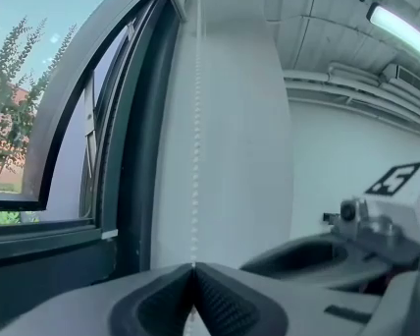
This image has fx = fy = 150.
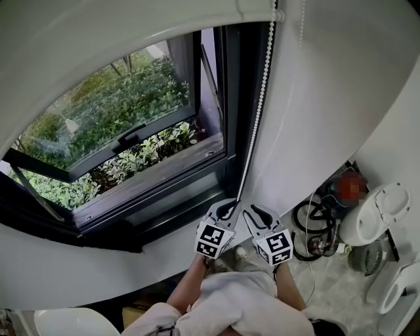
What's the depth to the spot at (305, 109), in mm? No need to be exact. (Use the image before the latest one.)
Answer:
1853
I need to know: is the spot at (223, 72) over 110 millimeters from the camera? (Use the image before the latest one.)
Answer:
yes
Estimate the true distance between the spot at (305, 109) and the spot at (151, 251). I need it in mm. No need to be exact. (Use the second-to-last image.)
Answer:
2347
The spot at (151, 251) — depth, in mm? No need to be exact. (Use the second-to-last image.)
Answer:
220
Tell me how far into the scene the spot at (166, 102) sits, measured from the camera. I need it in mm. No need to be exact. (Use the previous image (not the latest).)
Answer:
283
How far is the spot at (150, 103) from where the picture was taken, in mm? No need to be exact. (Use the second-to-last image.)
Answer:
247
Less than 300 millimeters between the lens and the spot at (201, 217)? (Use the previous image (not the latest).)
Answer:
yes
